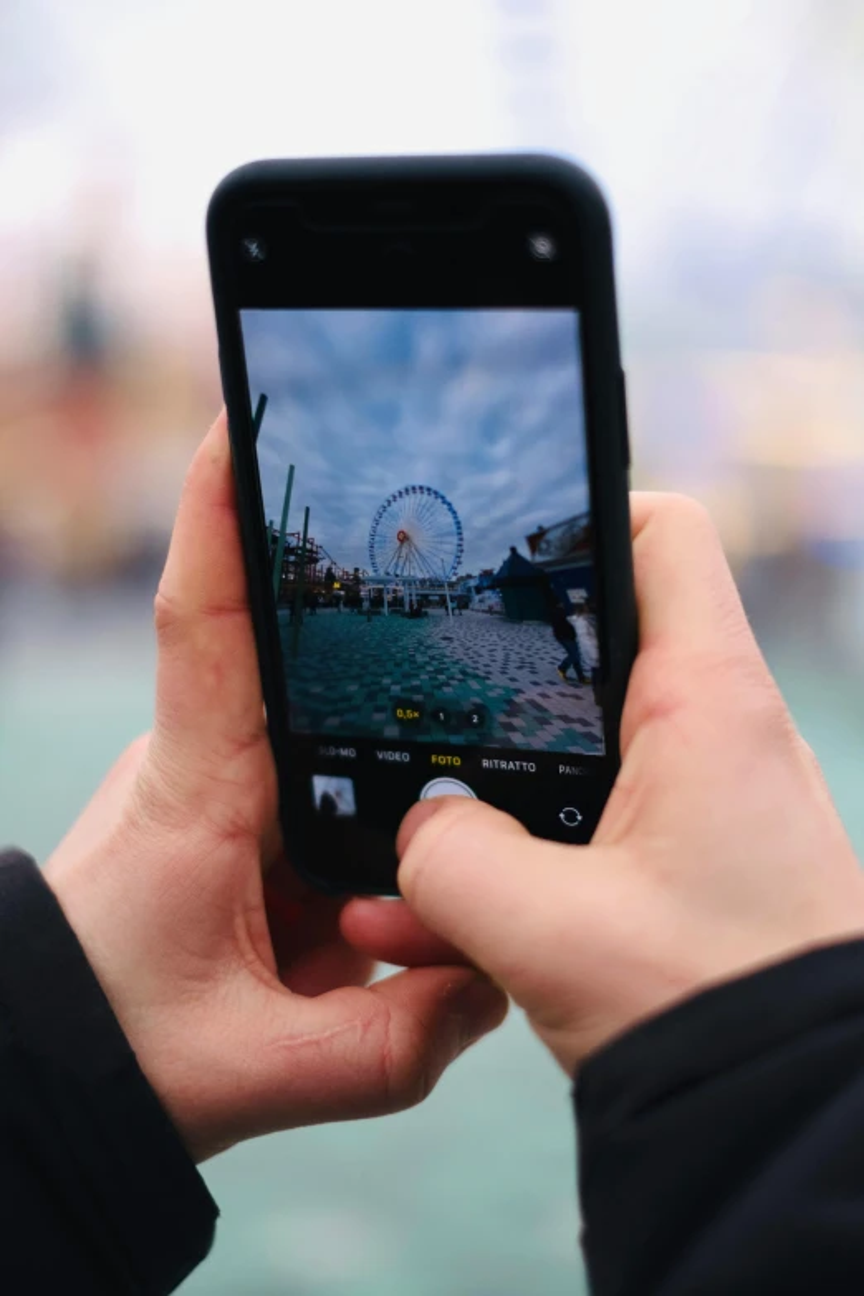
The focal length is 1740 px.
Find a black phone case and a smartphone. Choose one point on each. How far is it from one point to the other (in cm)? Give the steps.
Black phone case: pixel (595, 393), depth: about 33.0 cm
Smartphone: pixel (427, 489), depth: about 35.6 cm
Gap across the image: about 3.6 cm
Depth gap = 35.6 - 33.0 = 2.6 cm
Straight-line distance = sqrt(gap across the image^2 + depth gap^2) = sqrt(3.6^2 + 2.6^2) = 4.4 cm
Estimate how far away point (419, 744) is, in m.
0.379
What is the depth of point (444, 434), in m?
0.349
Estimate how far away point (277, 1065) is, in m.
0.357
